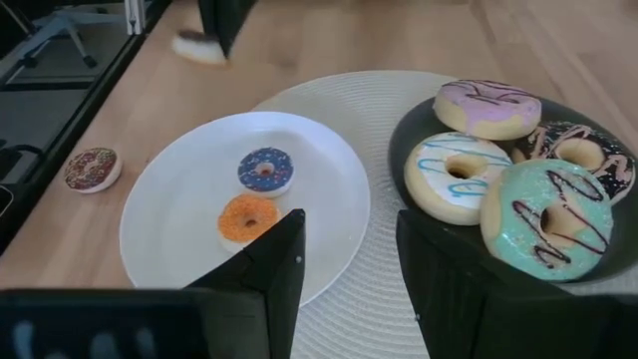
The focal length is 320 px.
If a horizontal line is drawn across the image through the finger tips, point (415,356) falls below it.
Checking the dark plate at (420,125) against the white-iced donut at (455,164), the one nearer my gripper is the white-iced donut.
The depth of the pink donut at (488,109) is 9.7 inches.
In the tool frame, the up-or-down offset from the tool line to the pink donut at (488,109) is 0.7 inches up.
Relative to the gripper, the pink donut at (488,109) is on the right.
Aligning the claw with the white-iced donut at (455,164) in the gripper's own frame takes 3.8 inches right and 0.9 inches down.
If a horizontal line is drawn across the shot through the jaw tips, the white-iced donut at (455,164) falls above it.
